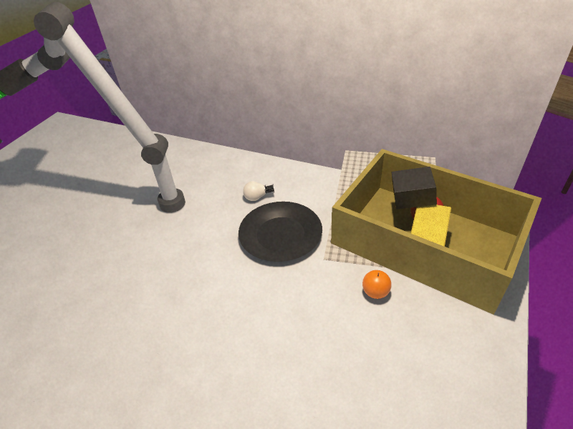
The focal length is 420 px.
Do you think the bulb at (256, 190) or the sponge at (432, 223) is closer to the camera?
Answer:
the sponge
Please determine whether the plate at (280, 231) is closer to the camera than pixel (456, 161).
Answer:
yep
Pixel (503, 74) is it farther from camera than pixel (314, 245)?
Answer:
yep
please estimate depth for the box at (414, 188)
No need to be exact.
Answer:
approximately 95 centimetres
